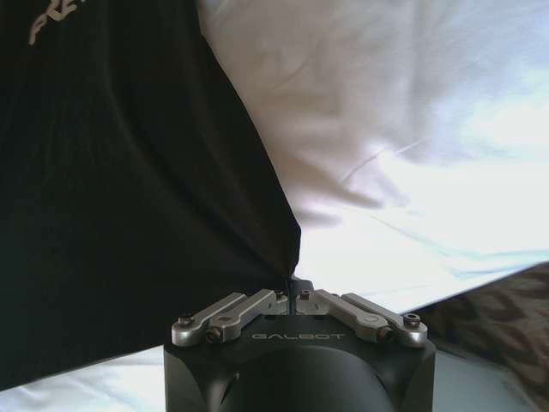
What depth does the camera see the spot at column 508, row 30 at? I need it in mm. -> approximately 174 millimetres
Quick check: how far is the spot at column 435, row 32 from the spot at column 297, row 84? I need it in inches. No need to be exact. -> approximately 3 inches
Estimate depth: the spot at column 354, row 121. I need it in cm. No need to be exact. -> approximately 21 centimetres
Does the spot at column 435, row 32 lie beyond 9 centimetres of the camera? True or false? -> true
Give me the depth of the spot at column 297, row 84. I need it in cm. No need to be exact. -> approximately 23 centimetres
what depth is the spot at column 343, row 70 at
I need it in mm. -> approximately 213 millimetres
